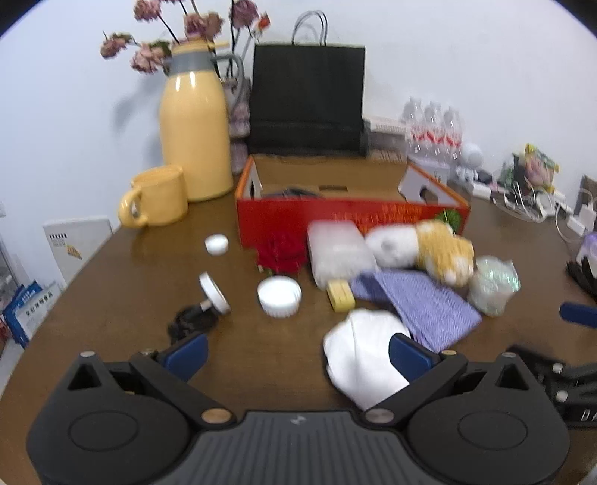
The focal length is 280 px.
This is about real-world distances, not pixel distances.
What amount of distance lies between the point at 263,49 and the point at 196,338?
62.5cm

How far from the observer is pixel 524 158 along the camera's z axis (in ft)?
2.103

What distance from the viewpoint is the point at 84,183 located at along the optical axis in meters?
0.717

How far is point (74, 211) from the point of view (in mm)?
774

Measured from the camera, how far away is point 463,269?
0.252 metres

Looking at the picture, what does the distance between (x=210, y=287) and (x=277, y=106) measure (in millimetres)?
492

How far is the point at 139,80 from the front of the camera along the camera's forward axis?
1.810 feet

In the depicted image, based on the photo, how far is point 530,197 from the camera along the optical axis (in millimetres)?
604

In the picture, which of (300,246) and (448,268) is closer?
(448,268)

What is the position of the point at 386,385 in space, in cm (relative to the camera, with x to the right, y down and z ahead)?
(6.2, 8.2, 17.9)

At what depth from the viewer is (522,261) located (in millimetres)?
362

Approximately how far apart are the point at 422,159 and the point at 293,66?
0.388m

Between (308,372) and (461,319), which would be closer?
(308,372)

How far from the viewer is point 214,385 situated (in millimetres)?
198

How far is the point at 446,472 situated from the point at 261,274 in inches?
11.33

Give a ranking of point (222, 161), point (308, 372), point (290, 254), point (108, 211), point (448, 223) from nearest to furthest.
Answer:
point (308, 372)
point (290, 254)
point (448, 223)
point (222, 161)
point (108, 211)

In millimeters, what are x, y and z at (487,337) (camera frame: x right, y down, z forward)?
(197, 71, 235)
